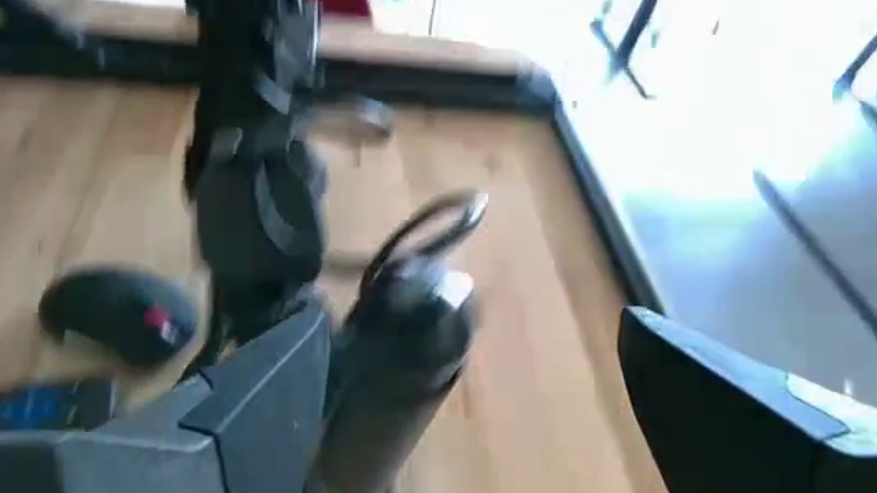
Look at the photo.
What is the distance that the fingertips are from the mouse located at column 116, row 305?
roughly 34.1 cm
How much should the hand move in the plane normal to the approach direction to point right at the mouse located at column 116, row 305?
left: 22.7 cm, down: 11.3 cm
